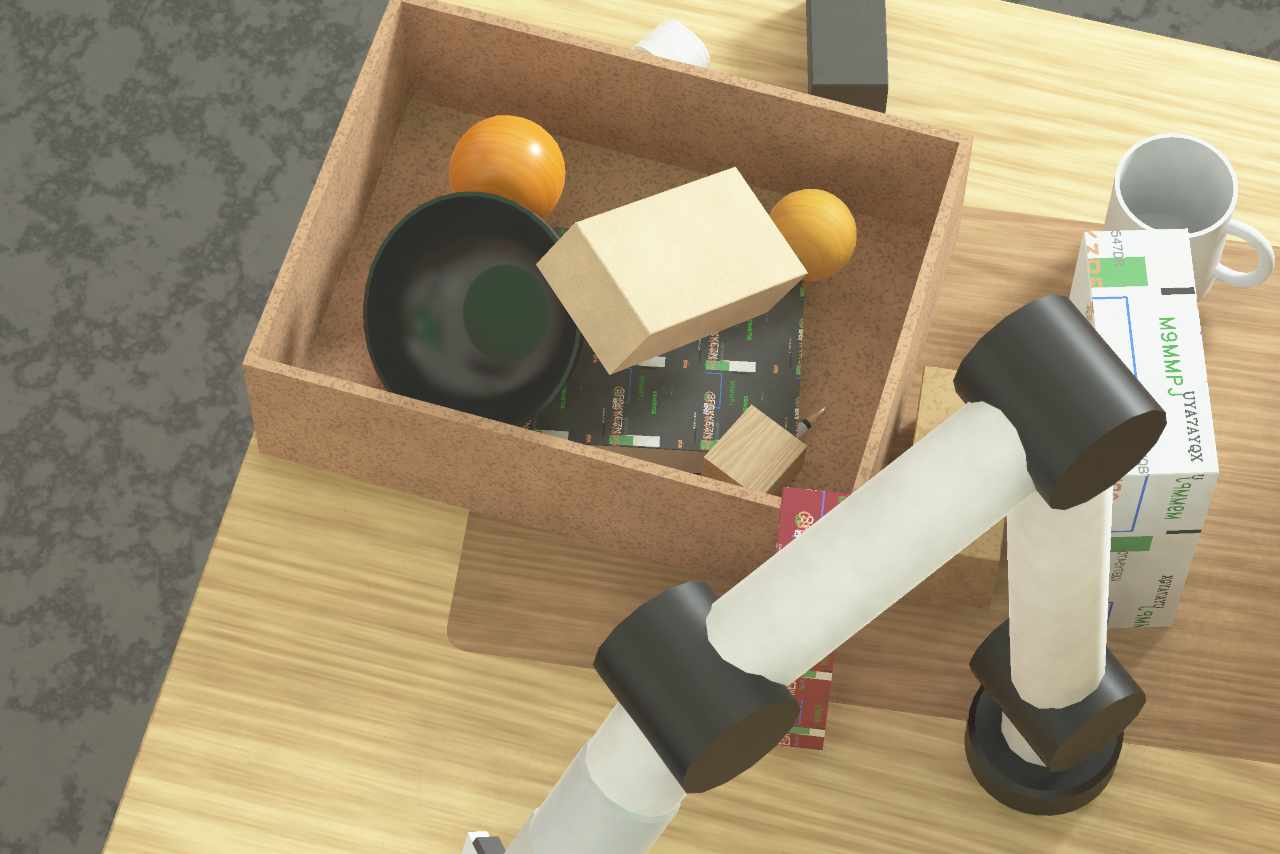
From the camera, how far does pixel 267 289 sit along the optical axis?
11.088 ft

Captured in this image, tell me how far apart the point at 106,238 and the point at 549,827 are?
1.63 meters

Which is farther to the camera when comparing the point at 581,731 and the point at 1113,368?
the point at 581,731

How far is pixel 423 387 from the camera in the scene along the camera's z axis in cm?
234.9

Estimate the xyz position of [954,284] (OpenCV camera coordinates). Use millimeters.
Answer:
(213, -97, 2439)

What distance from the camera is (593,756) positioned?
1.87 m

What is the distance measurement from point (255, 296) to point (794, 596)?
5.378 feet

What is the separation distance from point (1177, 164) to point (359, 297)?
0.56m

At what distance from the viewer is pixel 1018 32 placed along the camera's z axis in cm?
253.7

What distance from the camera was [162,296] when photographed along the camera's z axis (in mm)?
3376

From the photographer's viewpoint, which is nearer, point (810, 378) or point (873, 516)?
point (873, 516)

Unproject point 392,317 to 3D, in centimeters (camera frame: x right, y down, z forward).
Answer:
(-16.2, -7.2, 235.3)

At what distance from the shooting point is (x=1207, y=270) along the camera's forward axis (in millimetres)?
2396

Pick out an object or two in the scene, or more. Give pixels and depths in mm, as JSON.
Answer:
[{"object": "mug", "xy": [1186, 199], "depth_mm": 2437}, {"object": "bowl", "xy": [470, 310], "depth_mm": 2360}]

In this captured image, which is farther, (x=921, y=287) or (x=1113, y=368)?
(x=921, y=287)

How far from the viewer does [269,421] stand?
7.648 feet

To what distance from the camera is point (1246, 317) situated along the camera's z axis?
7.965 ft

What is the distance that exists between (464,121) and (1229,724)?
67.2cm
